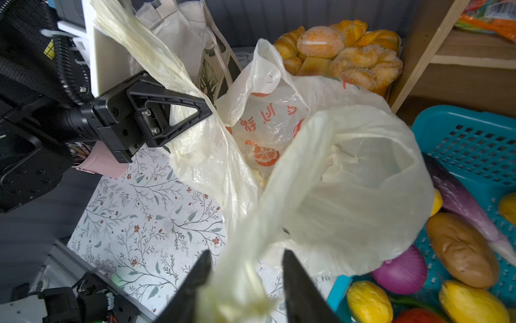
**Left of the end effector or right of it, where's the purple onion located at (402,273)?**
right

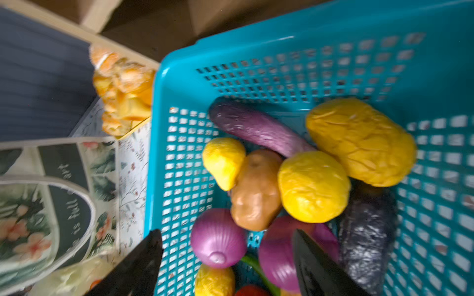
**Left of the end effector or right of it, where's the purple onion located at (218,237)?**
left

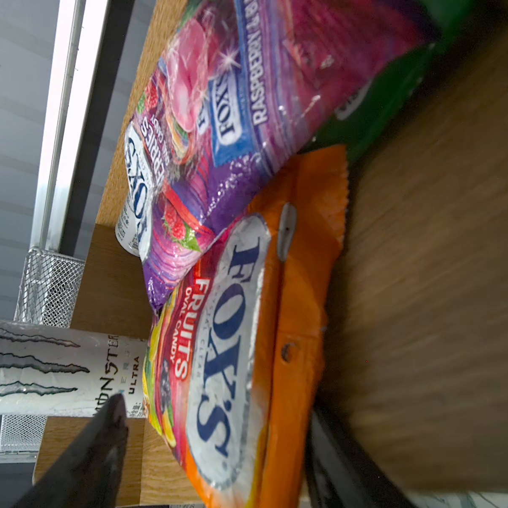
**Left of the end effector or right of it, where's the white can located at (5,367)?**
left

